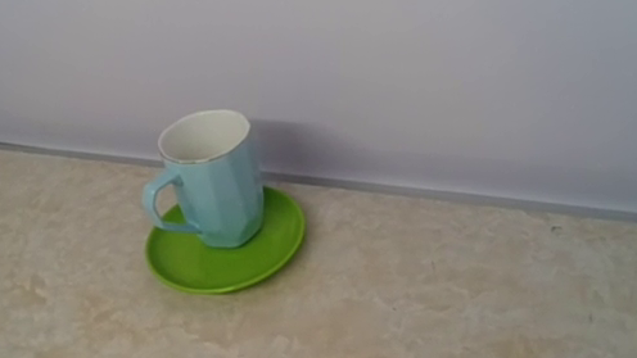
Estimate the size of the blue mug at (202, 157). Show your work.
Real size: about 11.7 cm
Edge pixels: (202, 112), (202, 240)
Size in the image = 240 - 112 = 128 px
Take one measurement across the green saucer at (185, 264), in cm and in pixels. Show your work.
Real size: about 14.5 cm
Edge pixels: (156, 274), (304, 219)
Size in the image = sqrt((304 - 156)^2 + (274 - 219)^2) = 158 px
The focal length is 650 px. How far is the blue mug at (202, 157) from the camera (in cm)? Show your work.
Depth = focal length * real size / size in the image = 650 * 11.7 / 128 = 59.4 cm
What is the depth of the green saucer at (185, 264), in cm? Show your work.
Depth = focal length * real size / size in the image = 650 * 14.5 / 158 = 59.7 cm
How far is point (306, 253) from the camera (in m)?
0.594
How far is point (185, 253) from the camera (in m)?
0.612
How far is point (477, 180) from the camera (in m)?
0.631
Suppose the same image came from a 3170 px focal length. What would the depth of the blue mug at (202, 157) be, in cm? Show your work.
Depth = focal length * real size / size in the image = 3170 * 11.7 / 128 = 289.8 cm
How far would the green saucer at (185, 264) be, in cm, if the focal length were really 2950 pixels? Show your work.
Depth = focal length * real size / size in the image = 2950 * 14.5 / 158 = 270.7 cm
